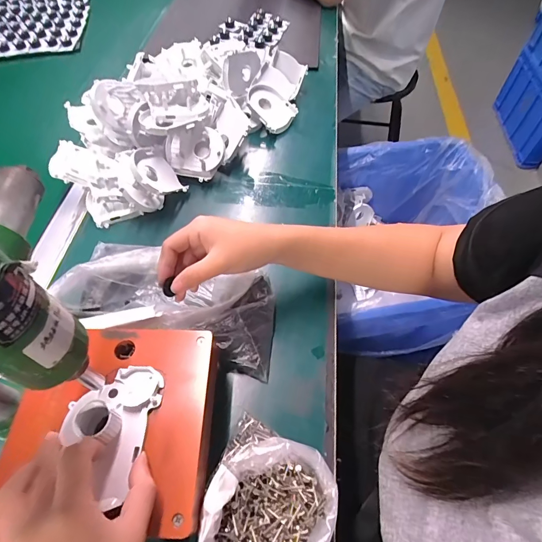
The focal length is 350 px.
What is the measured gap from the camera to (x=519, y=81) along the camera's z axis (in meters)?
1.385

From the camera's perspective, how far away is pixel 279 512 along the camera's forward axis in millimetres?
287

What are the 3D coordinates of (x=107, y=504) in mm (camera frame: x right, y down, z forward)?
(-112, 161, 240)

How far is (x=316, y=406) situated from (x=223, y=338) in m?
0.117

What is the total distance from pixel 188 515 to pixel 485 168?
2.585 ft

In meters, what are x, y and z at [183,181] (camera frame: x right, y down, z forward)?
(-0.127, -0.131, 0.508)

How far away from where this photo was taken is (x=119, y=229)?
0.476 m

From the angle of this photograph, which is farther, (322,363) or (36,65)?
(36,65)

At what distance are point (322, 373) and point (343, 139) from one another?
1368 mm

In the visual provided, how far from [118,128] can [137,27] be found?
3.437 feet

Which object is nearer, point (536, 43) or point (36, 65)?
point (36, 65)

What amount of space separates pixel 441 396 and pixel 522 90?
162.5 cm

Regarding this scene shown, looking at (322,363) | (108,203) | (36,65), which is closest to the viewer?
(322,363)

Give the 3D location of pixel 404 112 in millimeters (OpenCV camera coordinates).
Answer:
(459, -543, 1203)

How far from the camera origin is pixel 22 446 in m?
0.266

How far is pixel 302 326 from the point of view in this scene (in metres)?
0.402

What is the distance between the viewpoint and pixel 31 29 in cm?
72.8

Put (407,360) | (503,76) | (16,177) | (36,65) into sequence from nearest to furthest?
(16,177), (407,360), (36,65), (503,76)

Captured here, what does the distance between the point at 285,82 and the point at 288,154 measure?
14.5 centimetres

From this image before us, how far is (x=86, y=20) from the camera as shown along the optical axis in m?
0.764

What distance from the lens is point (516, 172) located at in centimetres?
134.0

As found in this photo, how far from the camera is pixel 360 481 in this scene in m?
0.468
